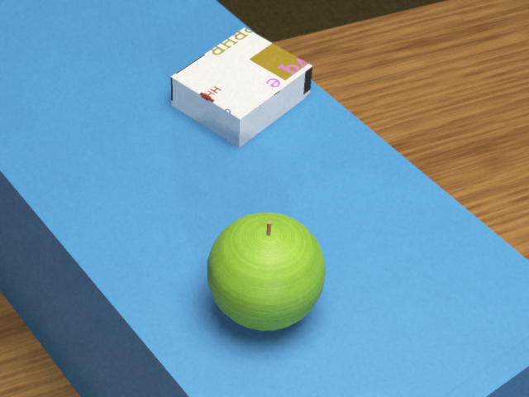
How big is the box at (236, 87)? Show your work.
Actual size ≈ 8.8 cm
Endpoints: (195, 119), (285, 51)
Size in the image = √((285 - 195)² + (119 - 51)²) = 113 px
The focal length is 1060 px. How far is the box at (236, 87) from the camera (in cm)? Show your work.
Distance = focal length · actual size / size in the image = 1060 · 8.8 / 113 = 82.5 cm
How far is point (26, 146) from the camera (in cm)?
77.0
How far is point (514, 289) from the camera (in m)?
0.695
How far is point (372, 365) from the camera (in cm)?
64.9
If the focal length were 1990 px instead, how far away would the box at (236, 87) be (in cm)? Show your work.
Distance = focal length · actual size / size in the image = 1990 · 8.8 / 113 = 155.0 cm
